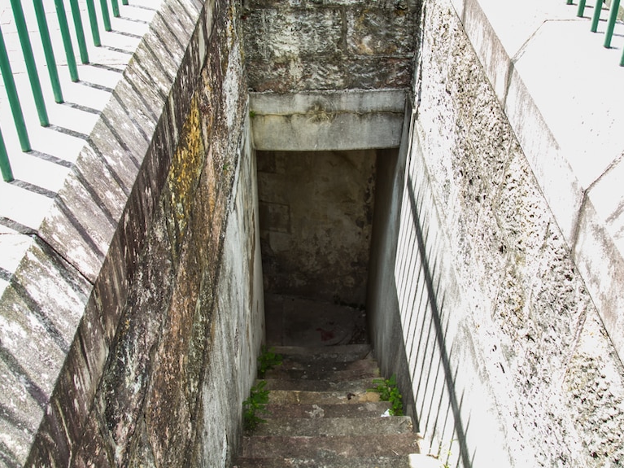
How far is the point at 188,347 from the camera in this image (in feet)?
7.96

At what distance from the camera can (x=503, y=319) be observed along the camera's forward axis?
2.46 m

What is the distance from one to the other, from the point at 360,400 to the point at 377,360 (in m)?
1.16

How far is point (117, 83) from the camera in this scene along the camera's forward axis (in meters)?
1.89

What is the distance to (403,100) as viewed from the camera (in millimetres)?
4901

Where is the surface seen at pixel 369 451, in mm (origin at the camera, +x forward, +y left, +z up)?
(4265, -416, -1563)

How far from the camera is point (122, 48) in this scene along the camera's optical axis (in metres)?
2.12

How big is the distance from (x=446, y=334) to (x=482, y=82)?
1.42m

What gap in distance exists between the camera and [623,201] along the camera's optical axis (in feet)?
5.11

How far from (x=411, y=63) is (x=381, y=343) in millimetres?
2865

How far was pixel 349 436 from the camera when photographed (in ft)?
14.4

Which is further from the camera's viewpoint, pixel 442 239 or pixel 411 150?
pixel 411 150

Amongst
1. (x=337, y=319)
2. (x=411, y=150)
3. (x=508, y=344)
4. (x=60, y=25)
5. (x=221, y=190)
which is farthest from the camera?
(x=337, y=319)

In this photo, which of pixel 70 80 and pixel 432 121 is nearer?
pixel 70 80

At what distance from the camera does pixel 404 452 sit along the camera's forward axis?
4.17 meters

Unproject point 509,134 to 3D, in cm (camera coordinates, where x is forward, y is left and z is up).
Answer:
(238, -79, 40)

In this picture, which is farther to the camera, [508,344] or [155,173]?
[508,344]

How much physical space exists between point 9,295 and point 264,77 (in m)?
3.92

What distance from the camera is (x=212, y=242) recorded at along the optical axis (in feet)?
9.99

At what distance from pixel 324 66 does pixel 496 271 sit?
272 centimetres

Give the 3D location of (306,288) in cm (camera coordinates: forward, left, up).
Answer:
(826, 8, -76)

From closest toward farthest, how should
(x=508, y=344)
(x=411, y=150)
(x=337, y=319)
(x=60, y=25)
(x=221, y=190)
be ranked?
(x=60, y=25) < (x=508, y=344) < (x=221, y=190) < (x=411, y=150) < (x=337, y=319)

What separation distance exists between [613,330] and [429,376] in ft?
7.91
